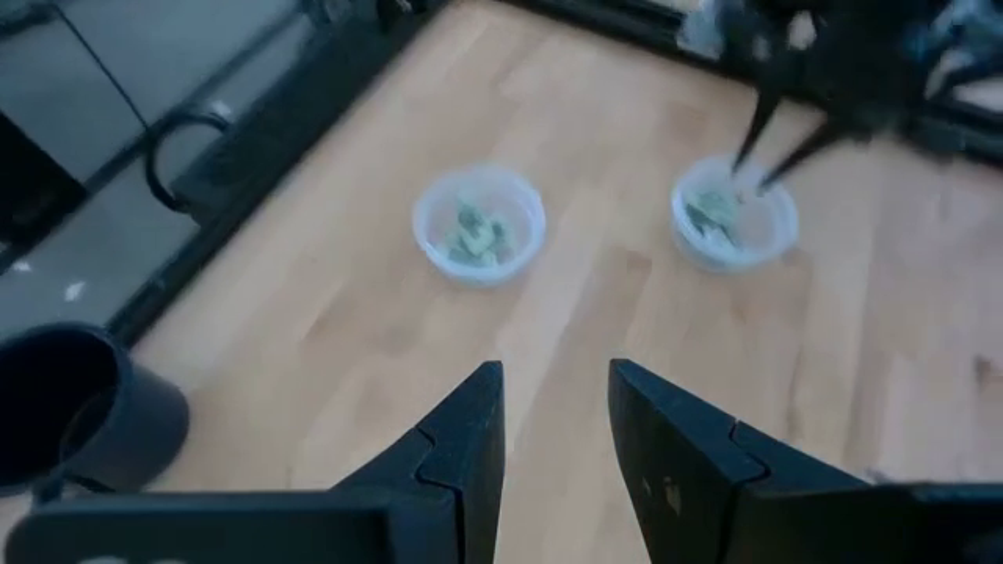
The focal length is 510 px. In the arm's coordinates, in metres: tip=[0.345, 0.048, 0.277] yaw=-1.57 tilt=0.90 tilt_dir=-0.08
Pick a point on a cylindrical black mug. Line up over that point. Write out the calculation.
Cylindrical black mug: at (71, 415)
Where the gripper would land: (485, 524)
Gap right in the image ≈ -0.295 m
Gap up in the image ≈ 0.066 m
Image right, in the arm's axes = (cos(yaw), sin(yaw)) = (cos(-1.57), sin(-1.57)) = (0.001, -1.000)
Image up, in the arm's axes = (-sin(yaw), cos(yaw)) = (1.000, 0.001)
Move = gap right × image right + gap up × image up = -0.295 × (0.001, -1.000) + 0.066 × (1.000, 0.001) = (0.066, 0.295) m
New position = tip + move = (0.345, 0.048) + (0.066, 0.295) = (0.411, 0.343) m
Length of the move = √(0.066² + 0.295²) = 0.302 m
Lined up already (within 0.02 m)? 0.302 ≥ 0.02, so no
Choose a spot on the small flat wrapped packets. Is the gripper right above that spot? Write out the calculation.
Small flat wrapped packets: at (475, 235)
Where the gripper would land: (485, 524)
Gap right in the image ≈ -0.014 m
Gap up in the image ≈ 0.226 m
Image right, in the arm's axes = (cos(yaw), sin(yaw)) = (cos(-1.57), sin(-1.57)) = (0.001, -1.000)
Image up, in the arm's axes = (-sin(yaw), cos(yaw)) = (1.000, 0.001)
Move = gap right × image right + gap up × image up = -0.014 × (0.001, -1.000) + 0.226 × (1.000, 0.001) = (0.226, 0.014) m
New position = tip + move = (0.345, 0.048) + (0.226, 0.014) = (0.571, 0.062) m
Length of the move = √(0.226² + 0.014²) = 0.226 m
Lined up (within 0.02 m)? 0.226 ≥ 0.02, so no
